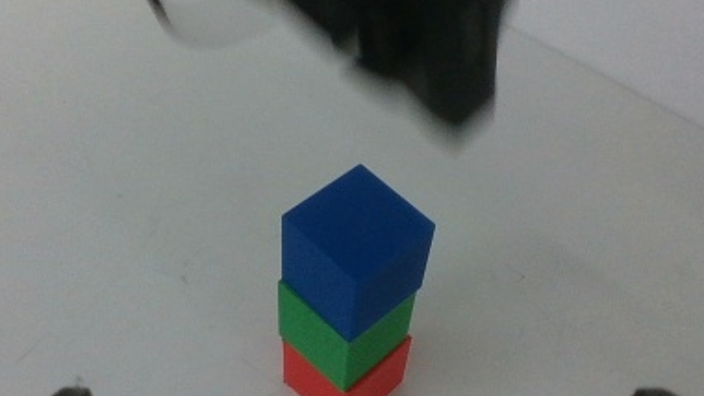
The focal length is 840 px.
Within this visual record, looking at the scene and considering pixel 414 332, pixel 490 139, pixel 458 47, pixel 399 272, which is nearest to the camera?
pixel 458 47

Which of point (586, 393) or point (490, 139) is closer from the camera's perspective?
point (586, 393)

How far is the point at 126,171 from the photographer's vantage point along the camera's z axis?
0.582 m

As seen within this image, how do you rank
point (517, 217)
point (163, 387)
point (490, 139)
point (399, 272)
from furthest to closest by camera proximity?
point (490, 139)
point (517, 217)
point (163, 387)
point (399, 272)

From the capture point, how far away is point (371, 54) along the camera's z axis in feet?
0.885

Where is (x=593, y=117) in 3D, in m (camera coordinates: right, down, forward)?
(0.190, -0.063, 0.677)

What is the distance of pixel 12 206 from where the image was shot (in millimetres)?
552

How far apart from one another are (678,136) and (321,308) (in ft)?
1.310

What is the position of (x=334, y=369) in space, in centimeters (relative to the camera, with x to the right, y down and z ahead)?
(-0.9, 8.8, 42.5)

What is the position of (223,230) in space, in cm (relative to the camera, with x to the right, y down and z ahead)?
(-8.7, 2.2, 55.8)

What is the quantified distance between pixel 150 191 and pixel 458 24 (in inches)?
14.49

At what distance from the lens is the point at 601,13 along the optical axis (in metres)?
0.645

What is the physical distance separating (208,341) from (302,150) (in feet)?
0.575

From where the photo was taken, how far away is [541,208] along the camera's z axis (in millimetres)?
606

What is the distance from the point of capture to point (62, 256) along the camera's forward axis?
530 millimetres

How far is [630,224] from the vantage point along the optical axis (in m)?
0.605

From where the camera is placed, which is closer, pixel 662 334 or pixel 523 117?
pixel 662 334

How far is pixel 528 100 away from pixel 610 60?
0.218 ft

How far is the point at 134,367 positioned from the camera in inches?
19.04

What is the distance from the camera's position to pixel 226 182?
1.922ft

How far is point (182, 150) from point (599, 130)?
1.055ft

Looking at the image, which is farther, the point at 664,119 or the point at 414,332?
the point at 664,119

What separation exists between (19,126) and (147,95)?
9.6 centimetres
